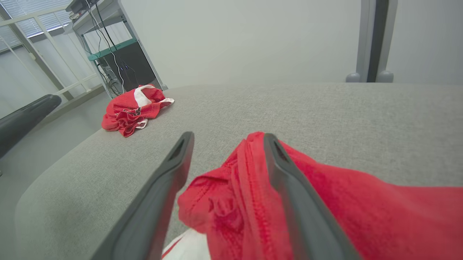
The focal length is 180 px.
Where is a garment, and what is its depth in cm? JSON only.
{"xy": [134, 107], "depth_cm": 38.3}
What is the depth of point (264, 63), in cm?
69.3
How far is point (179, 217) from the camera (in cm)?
15.1
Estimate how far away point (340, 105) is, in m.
0.244
